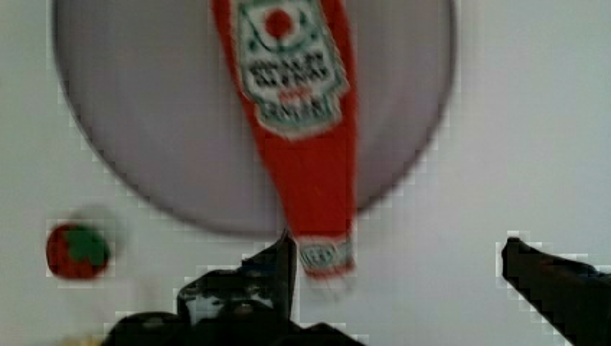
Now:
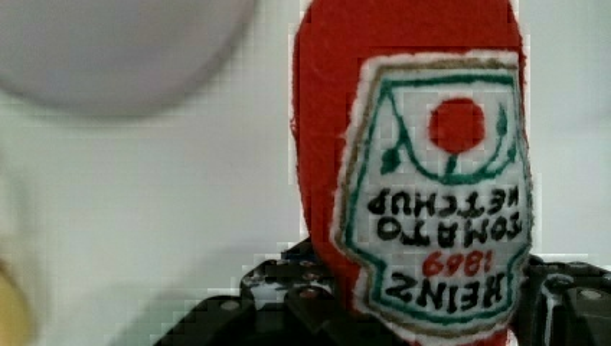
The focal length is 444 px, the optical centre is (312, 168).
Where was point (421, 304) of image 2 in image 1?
moved
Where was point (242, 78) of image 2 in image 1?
out of view
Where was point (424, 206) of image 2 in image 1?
moved
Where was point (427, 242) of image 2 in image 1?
moved
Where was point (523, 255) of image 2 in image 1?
on the gripper
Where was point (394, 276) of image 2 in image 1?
moved
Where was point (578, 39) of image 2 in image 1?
out of view
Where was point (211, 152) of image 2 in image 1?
out of view
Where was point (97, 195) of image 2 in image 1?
out of view
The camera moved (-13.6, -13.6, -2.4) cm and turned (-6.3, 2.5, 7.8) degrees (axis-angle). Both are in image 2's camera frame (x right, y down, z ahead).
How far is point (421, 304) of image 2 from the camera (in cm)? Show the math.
Match in image 1: it moved, so can't triangulate
Depth ≈ 10.6 cm
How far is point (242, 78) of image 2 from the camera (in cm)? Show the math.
Match in image 1: out of view, so can't triangulate
Depth ≈ 32.7 cm
